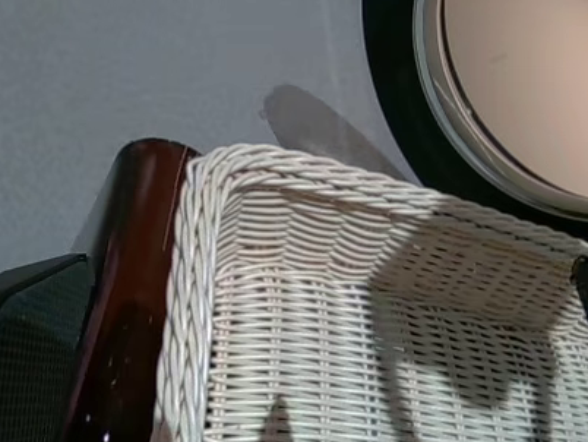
Comparing the spot at x=372, y=289 and the spot at x=264, y=176, the smaller distance from the camera belongs to the spot at x=264, y=176.
The camera sees the spot at x=187, y=117 at a depth of 0.709 m.
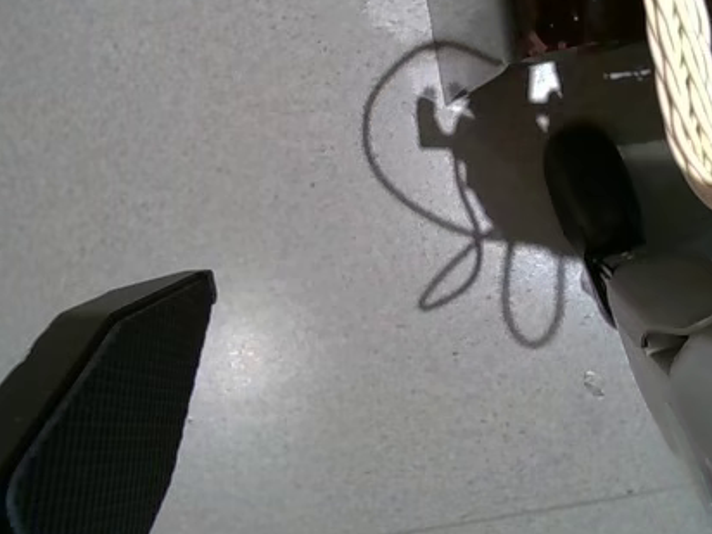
Comparing the spot at x=89, y=99 and the spot at x=16, y=415, the smaller distance from the camera belongs to the spot at x=16, y=415.
The camera sees the spot at x=317, y=265 at a depth of 0.621 m.
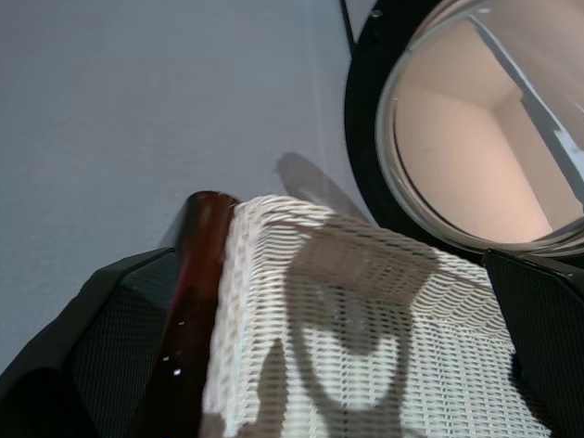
Comparing the spot at x=493, y=262 and the spot at x=101, y=156, the smaller distance from the camera belongs to the spot at x=493, y=262.
The camera sees the spot at x=378, y=232 at a depth of 0.242 m.
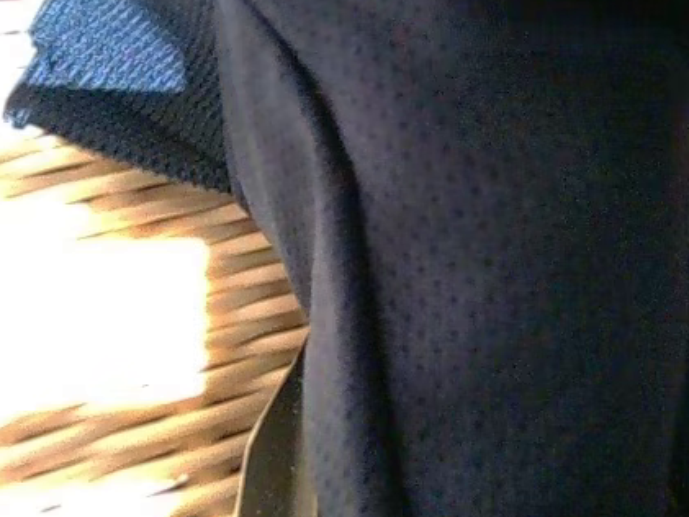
The camera sees the spot at x=526, y=328 at a depth of 0.063 m.
